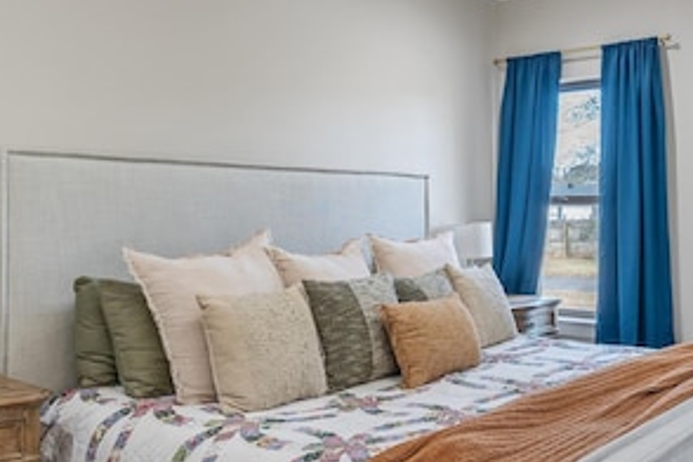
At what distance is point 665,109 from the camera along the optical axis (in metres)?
4.07

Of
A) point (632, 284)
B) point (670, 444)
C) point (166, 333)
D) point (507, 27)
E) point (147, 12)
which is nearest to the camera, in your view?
point (670, 444)

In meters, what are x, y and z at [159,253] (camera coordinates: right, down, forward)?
(-0.71, 0.08, 3.20)

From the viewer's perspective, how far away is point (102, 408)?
2.60 metres

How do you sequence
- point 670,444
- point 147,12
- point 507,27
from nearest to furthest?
1. point 670,444
2. point 147,12
3. point 507,27

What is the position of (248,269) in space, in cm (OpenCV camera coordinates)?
(-34, 14, 291)

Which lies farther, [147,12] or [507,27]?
[507,27]

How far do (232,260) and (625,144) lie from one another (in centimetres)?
243

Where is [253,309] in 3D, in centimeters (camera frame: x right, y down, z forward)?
(-28, 25, 259)

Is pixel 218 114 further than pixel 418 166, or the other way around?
pixel 418 166

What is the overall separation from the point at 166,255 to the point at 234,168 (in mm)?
489

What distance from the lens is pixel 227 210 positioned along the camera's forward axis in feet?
11.2

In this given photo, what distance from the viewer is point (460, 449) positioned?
1777 millimetres

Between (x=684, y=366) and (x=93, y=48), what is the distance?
2.46 m

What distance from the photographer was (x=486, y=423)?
6.57 feet

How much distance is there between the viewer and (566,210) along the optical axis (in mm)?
4695

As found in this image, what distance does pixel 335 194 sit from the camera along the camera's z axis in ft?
12.7

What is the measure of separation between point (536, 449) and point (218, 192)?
201 cm

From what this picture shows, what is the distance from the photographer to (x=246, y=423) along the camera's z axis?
7.51ft

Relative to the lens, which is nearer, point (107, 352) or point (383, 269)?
point (107, 352)

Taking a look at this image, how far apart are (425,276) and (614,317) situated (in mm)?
1581

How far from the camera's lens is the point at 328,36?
13.0 feet

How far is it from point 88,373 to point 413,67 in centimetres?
246
